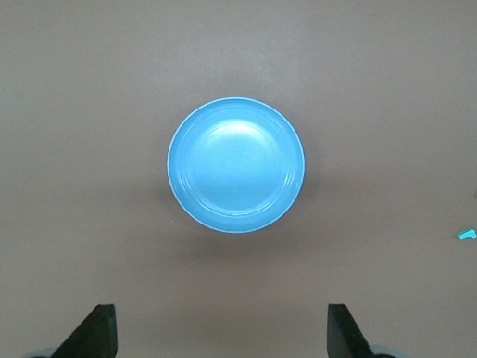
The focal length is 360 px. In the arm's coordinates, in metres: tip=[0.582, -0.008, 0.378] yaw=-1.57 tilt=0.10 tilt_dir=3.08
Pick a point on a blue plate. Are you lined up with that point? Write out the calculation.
Blue plate: pixel (235, 163)
Where the gripper would land: (240, 169)
Offset right in the picture ≈ -0.007 m
Offset up in the picture ≈ 0.009 m
Picture right, in the arm's axes = (cos(yaw), sin(yaw)) = (cos(-1.57), sin(-1.57)) = (0.001, -1.000)
Picture up, in the arm's axes = (-sin(yaw), cos(yaw)) = (1.000, 0.001)
Move = offset right · picture right + offset up · picture up = -0.007 · (0.001, -1.000) + 0.009 · (1.000, 0.001) = (0.009, 0.007) m
Target = tip + move = (0.582, -0.008) + (0.009, 0.007) = (0.591, -0.001) m
Distance to move = √(0.009² + 0.007²) = 0.011 m
Lined up (within 0.02 m)? 0.011 < 0.02, so yes
